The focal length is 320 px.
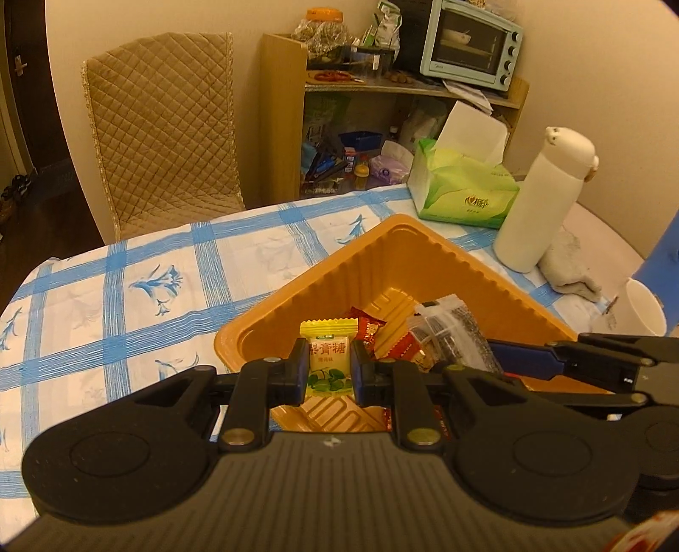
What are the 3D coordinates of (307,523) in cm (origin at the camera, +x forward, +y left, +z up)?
(3.7, 0.4, -4.0)

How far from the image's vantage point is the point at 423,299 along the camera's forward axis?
0.311 meters

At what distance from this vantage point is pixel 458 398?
7.7 cm

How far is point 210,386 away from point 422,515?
0.071 m

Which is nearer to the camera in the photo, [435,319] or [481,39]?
[435,319]

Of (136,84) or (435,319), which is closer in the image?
(435,319)

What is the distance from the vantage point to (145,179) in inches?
31.97

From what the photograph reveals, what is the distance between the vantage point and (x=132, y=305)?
273 millimetres

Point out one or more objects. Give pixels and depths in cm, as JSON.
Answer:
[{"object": "yellow candy", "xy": [328, 361], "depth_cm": 14.7}, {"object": "orange tray", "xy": [475, 266], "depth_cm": 26.7}, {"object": "blue-checked cloth", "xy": [127, 297], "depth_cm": 27.9}]

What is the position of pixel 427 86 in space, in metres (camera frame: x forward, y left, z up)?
(0.832, -0.297, 0.561)

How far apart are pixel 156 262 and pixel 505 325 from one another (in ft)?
1.197

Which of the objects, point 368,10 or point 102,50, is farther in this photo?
point 368,10

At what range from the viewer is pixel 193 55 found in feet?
2.168

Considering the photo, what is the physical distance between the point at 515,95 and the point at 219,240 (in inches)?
49.51

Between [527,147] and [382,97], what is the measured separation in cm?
62.7

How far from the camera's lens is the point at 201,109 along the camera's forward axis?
2.536 feet

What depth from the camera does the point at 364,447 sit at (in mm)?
57

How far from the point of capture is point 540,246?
333mm
